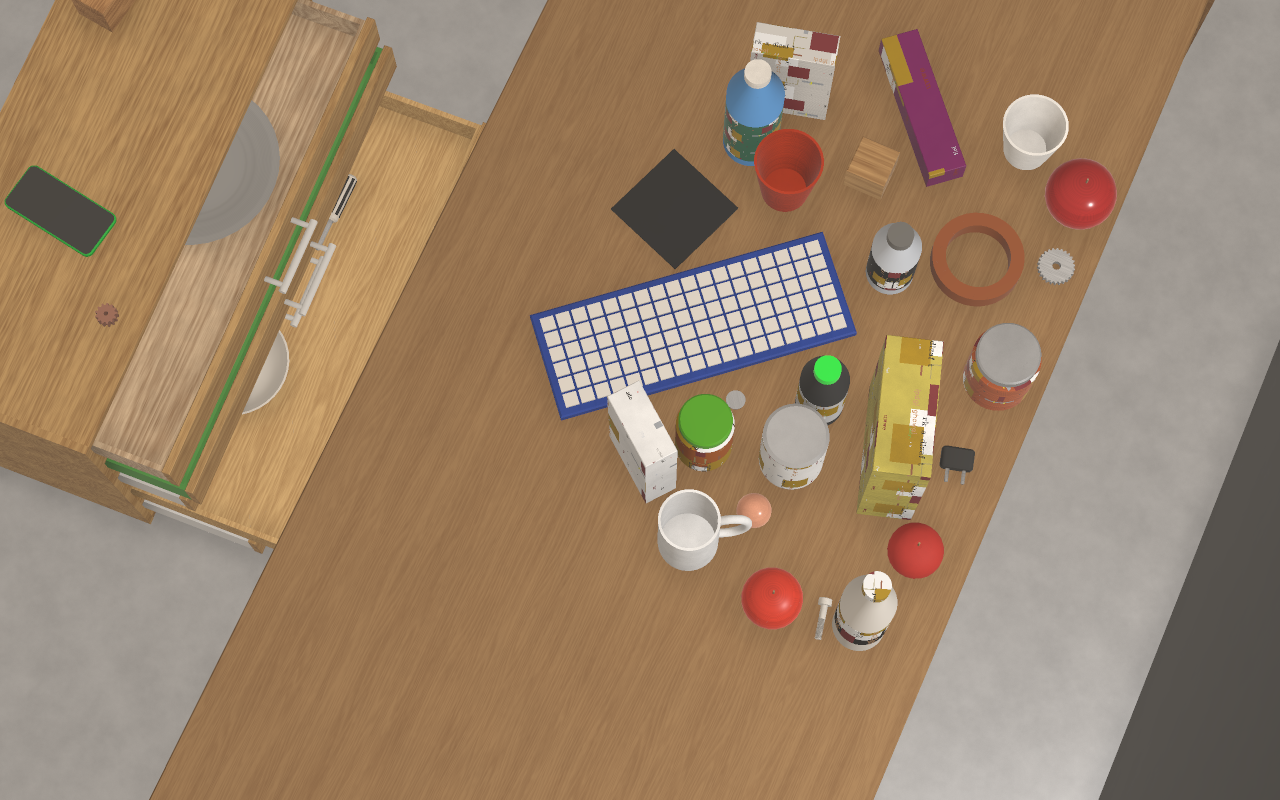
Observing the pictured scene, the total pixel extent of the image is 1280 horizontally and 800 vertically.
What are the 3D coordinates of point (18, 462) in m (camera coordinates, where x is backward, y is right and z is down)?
(-3.553, -0.926, 0.093)

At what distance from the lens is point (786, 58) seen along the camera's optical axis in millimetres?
2700

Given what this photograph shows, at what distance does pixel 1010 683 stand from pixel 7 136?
166.4 centimetres

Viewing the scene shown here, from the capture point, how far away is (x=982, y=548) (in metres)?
3.632

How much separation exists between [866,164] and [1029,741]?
1.142 meters

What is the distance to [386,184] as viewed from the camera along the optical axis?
368.7 centimetres

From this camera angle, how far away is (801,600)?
2651mm

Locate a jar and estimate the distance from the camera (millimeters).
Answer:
(704, 432), 2633 millimeters

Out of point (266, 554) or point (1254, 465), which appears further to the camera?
point (266, 554)

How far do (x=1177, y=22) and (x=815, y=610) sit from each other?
2.788 ft

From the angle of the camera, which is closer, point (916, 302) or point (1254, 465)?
point (916, 302)

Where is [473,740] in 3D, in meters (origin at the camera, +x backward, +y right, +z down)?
(-2.656, -0.185, 0.379)

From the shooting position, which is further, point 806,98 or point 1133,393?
point 1133,393

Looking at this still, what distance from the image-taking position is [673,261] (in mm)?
2801

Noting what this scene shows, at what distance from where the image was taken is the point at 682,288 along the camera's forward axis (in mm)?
2781

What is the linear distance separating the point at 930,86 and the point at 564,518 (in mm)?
672

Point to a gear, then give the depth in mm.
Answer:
[1056, 259], 2796 mm

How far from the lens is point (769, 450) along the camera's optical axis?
263.1 cm

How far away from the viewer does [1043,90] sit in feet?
9.385
